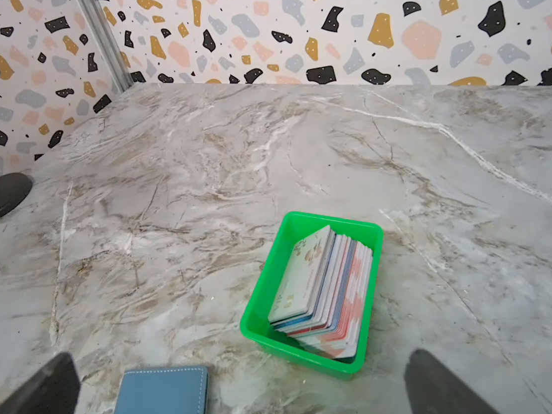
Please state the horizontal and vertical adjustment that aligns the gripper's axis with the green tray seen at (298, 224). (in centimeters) right: 5.4 centimetres; down: 10.7 centimetres
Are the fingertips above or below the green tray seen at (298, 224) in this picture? below
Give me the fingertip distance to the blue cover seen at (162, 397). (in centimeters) ~22.6 centimetres
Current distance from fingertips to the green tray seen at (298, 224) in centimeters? ~25.9 centimetres
